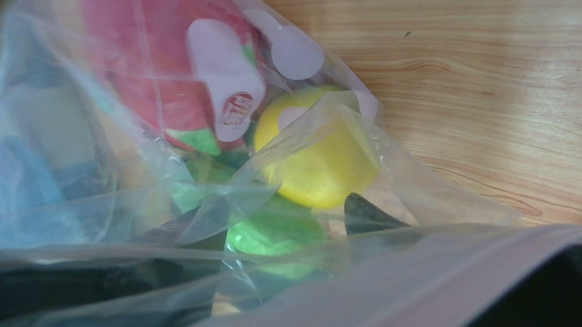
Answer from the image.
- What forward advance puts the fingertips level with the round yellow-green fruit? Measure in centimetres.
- 2 centimetres
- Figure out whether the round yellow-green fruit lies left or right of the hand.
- right
